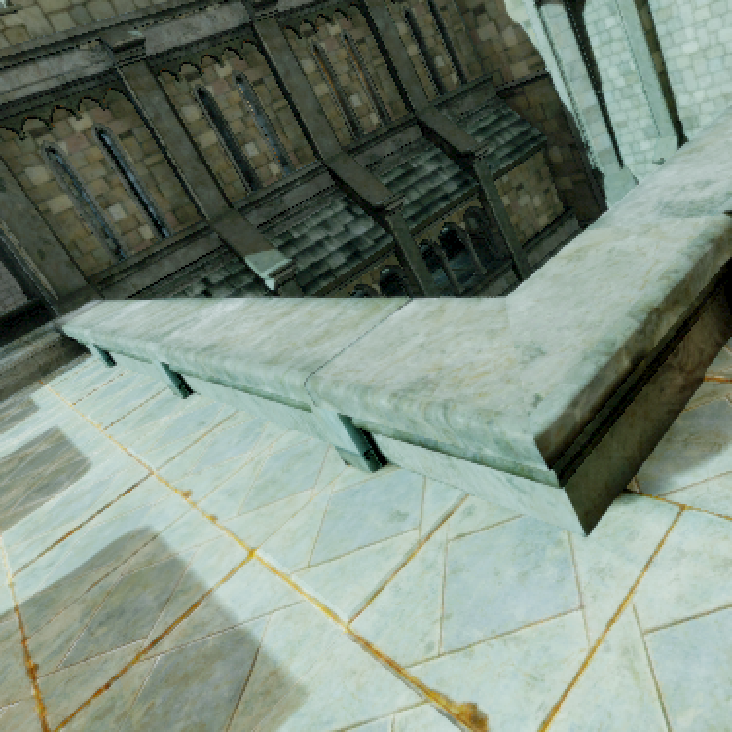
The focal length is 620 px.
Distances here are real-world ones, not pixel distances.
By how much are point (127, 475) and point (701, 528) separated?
417 cm

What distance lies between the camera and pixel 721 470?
218cm

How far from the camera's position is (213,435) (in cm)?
499

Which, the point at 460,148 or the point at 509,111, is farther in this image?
the point at 509,111

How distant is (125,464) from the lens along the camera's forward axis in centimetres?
533

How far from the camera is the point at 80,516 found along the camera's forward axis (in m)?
4.83

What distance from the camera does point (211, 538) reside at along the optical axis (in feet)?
12.1

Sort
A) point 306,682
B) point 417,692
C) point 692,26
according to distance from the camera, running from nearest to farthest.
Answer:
point 417,692 → point 306,682 → point 692,26

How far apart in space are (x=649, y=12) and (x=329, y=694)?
16.0 m

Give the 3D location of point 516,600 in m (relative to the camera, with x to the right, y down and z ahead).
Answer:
(0.54, 0.80, 2.21)

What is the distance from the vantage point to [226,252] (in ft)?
46.6

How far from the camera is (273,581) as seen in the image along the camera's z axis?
10.1 feet

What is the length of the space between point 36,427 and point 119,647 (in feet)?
17.7

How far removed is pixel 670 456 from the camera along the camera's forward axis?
2.37m

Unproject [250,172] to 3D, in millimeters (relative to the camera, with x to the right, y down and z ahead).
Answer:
(-2555, -4502, 14423)

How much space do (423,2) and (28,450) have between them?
595 inches

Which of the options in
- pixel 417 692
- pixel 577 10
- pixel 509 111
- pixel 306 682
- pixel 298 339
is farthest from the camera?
pixel 509 111

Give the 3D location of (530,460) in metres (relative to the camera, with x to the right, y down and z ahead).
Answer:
(0.54, 0.30, 2.01)

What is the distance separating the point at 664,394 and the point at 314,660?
1701 millimetres

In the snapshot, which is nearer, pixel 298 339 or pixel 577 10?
pixel 298 339

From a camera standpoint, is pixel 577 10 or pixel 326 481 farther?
pixel 577 10

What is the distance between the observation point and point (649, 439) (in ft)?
7.95

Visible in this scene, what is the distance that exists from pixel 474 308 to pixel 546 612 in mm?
1412
